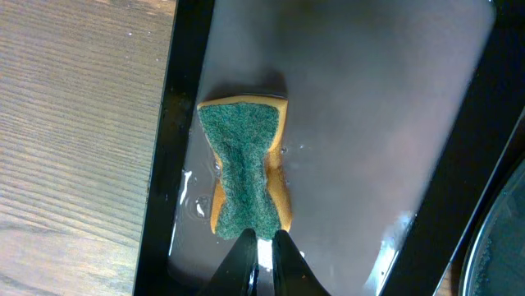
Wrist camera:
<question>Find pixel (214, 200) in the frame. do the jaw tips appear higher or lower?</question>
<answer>Lower</answer>
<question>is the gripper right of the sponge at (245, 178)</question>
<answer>Yes</answer>
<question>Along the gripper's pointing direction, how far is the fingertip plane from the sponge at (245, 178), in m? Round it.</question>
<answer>0.07</answer>
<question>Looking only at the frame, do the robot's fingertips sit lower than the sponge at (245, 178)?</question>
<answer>Yes</answer>
